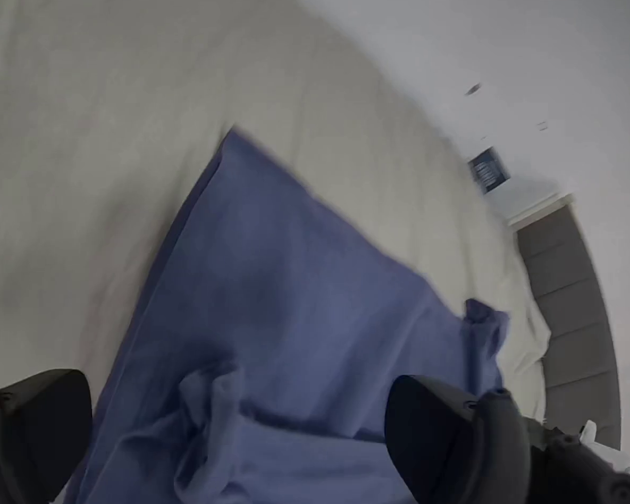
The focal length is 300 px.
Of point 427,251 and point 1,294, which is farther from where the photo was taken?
point 427,251

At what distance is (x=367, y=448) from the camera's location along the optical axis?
0.225m

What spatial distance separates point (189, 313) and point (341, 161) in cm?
25.1

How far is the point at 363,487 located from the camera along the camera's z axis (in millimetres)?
212

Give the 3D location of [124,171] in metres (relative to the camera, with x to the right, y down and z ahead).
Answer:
(-0.119, -0.052, 0.159)

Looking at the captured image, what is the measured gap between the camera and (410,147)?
0.546 m

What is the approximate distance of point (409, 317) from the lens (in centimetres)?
30.5

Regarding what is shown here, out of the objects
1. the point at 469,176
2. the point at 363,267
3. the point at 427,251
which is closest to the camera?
the point at 363,267

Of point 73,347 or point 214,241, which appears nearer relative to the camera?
point 73,347

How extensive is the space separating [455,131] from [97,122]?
1039 millimetres

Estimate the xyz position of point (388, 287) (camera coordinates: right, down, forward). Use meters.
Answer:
(0.073, 0.035, 0.293)

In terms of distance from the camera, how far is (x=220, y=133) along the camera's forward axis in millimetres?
227

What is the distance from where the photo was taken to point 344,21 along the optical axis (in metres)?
0.684

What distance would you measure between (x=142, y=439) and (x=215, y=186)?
0.166 meters

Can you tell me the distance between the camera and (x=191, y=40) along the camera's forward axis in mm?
245

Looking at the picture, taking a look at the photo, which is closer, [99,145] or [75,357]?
[75,357]

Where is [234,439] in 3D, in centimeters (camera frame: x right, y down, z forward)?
(-4.0, 10.8, 14.7)

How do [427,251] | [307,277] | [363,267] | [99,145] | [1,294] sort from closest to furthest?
[1,294], [99,145], [307,277], [363,267], [427,251]

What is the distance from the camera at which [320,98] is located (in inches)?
14.77

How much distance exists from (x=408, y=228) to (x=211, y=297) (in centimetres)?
30.2

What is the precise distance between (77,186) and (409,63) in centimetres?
92.0

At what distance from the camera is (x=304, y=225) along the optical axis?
24.1 centimetres
